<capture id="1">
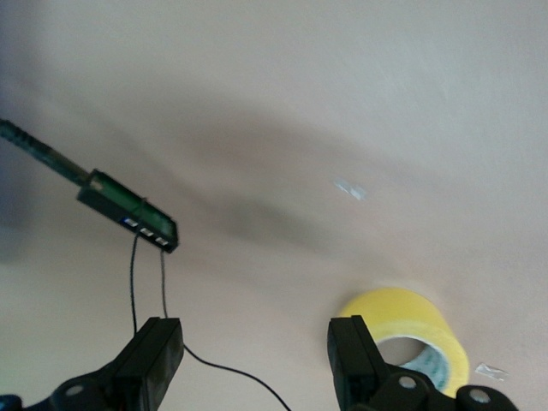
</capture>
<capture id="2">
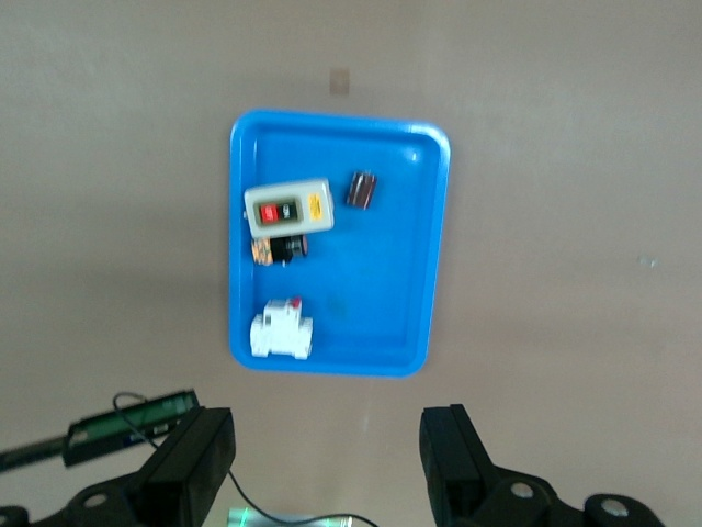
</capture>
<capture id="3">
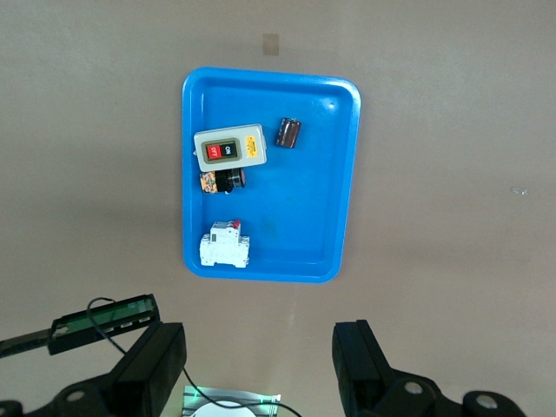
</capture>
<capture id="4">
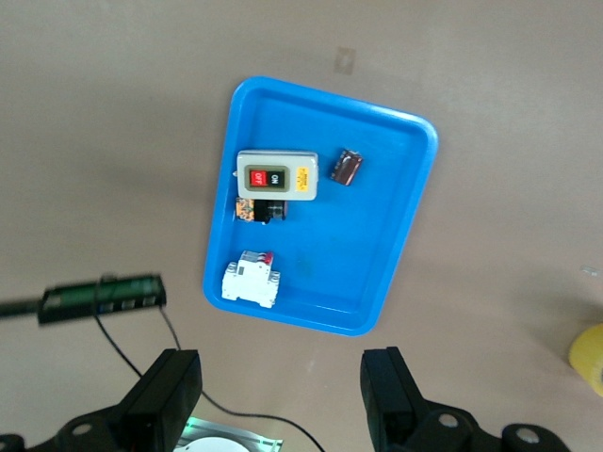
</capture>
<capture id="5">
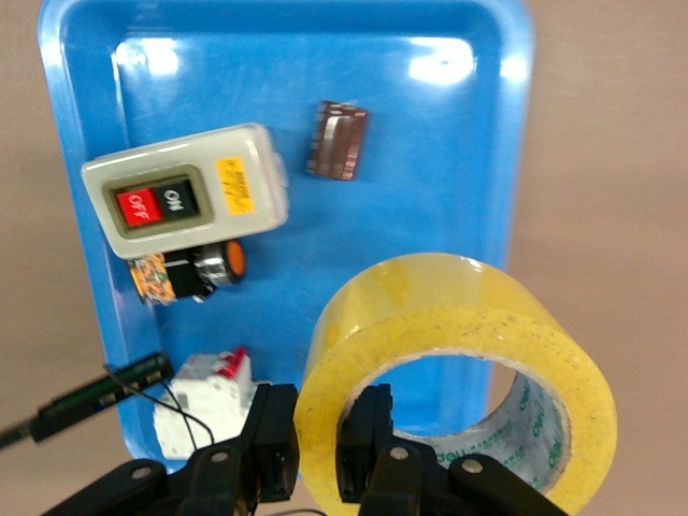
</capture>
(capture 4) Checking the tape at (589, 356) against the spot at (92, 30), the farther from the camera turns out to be the tape at (589, 356).
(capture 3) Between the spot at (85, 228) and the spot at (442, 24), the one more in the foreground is the spot at (442, 24).
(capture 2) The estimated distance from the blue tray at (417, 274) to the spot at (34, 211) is 503 mm.
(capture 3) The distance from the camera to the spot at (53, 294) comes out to 610 mm.
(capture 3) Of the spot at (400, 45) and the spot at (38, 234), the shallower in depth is the spot at (400, 45).
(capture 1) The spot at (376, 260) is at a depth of 302 mm.
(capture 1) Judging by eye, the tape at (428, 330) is 267 mm from the camera.
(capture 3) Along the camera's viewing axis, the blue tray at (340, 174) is 536 mm out.
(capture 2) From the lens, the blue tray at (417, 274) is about 565 mm away.
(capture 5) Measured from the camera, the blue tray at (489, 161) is 244 mm away.
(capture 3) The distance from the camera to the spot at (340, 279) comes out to 611 mm.
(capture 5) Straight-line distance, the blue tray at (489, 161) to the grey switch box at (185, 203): 174 mm.
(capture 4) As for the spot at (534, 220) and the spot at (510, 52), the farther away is the spot at (534, 220).
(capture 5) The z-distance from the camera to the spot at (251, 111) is 257 mm.
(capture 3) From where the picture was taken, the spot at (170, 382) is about 147 mm away.
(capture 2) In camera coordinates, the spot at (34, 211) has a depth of 543 mm.
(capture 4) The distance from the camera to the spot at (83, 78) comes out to 465 mm.
